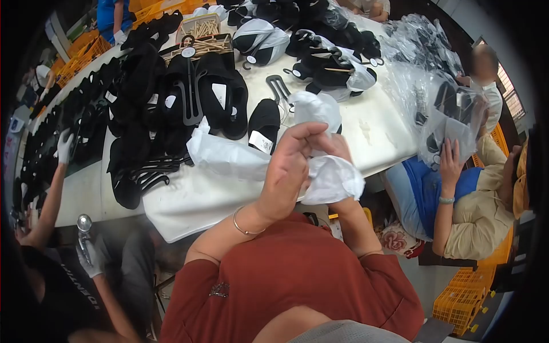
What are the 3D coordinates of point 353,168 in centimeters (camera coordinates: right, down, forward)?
(9.9, -0.1, 20.0)

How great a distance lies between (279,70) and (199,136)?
0.455 meters

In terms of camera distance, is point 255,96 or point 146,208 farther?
point 255,96

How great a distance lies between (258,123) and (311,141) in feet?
1.238

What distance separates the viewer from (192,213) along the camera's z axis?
465 mm

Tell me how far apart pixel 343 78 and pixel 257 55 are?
348 mm

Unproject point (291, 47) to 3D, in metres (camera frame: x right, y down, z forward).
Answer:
(0.086, -0.562, 0.672)

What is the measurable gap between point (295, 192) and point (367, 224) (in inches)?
8.19

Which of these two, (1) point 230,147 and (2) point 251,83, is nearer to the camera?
(1) point 230,147

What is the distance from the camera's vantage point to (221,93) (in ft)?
1.438

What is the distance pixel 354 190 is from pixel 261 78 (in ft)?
1.892

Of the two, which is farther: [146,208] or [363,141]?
[363,141]

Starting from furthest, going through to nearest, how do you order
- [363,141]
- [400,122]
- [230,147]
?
[400,122], [363,141], [230,147]

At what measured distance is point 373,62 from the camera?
20.92 inches

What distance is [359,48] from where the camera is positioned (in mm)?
748

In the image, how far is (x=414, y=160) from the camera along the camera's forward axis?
64.7 centimetres

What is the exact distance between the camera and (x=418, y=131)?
601 mm

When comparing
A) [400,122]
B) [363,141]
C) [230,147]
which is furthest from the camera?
[400,122]

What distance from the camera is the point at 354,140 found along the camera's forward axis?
0.576 meters

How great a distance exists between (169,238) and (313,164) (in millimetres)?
505

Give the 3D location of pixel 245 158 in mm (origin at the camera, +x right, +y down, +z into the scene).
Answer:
(-46, -17, 290)

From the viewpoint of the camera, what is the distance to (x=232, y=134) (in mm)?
507

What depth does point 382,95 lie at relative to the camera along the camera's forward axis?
692 millimetres
